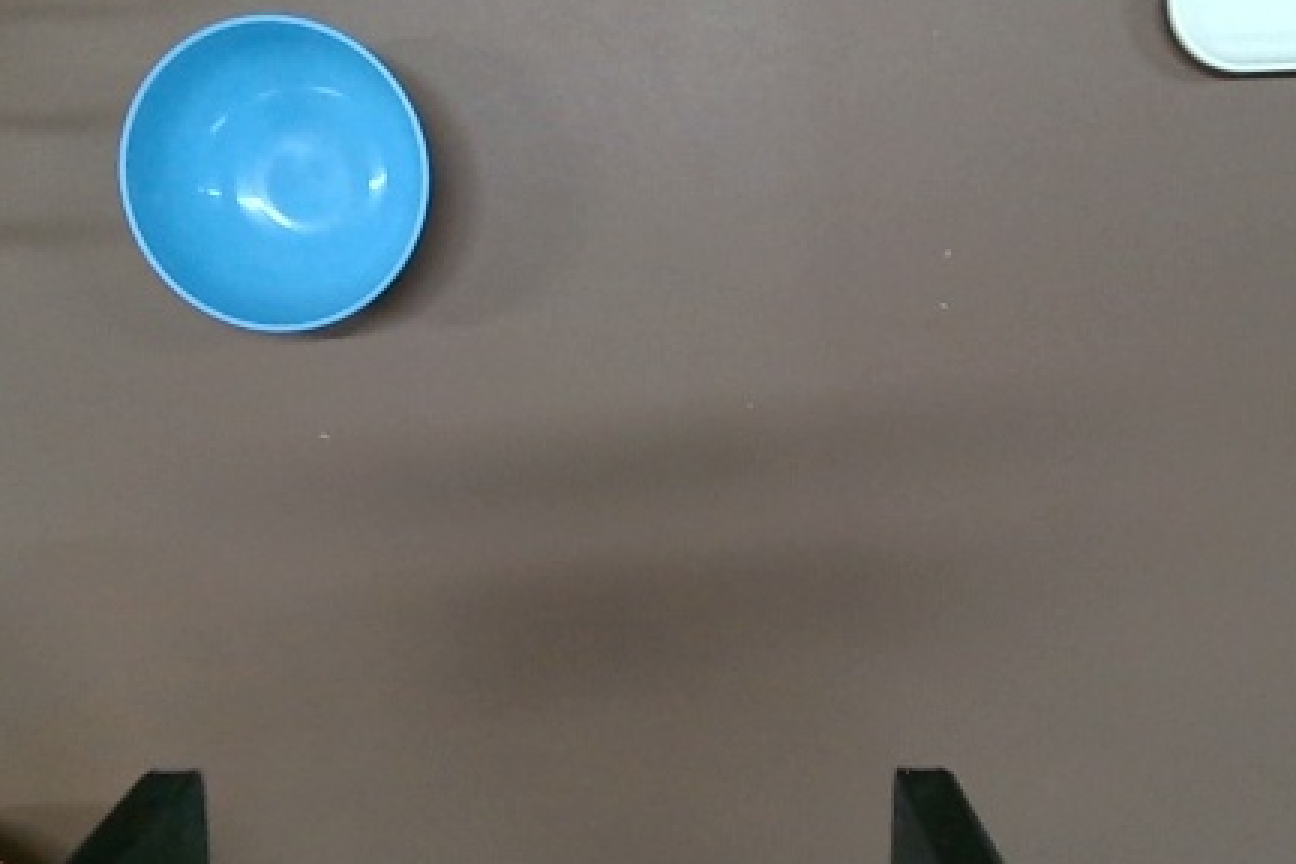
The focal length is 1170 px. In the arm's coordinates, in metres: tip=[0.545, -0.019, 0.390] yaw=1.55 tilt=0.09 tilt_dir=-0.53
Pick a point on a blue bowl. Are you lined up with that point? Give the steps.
Blue bowl: at (274, 163)
Spot straight below the gripper: (643, 345)
Offset right in the picture ~ -0.168 m
Offset up in the picture ~ 0.090 m
Picture right, in the arm's axes = (cos(yaw), sin(yaw)) = (cos(1.55), sin(1.55)) = (0.021, 1.000)
Picture up, in the arm's axes = (-sin(yaw), cos(yaw)) = (-1.000, 0.021)
Move = offset right * picture right + offset up * picture up = -0.168 * (0.021, 1.000) + 0.090 * (-1.000, 0.021) = (-0.094, -0.166) m
New position = tip + move = (0.545, -0.019) + (-0.094, -0.166) = (0.451, -0.185) m
Length of the move = sqrt((-0.094)**2 + (-0.166)**2) = 0.191 m
Lined up (within 0.02 m)? 0.191 >= 0.02, so no
